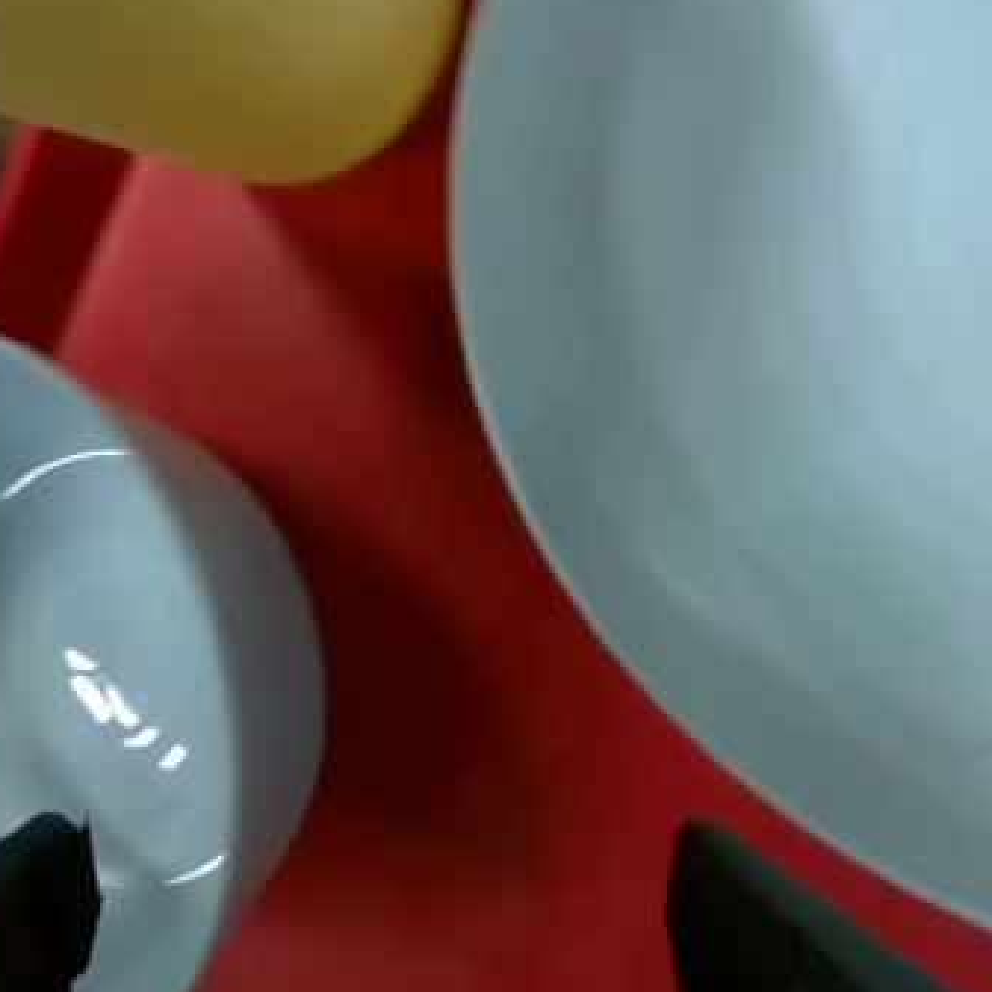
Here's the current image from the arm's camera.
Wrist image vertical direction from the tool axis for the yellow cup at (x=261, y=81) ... Up
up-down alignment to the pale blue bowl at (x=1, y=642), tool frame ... 38 mm down
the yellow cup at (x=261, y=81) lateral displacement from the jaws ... 14 mm to the left
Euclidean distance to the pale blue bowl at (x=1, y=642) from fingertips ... 133 mm
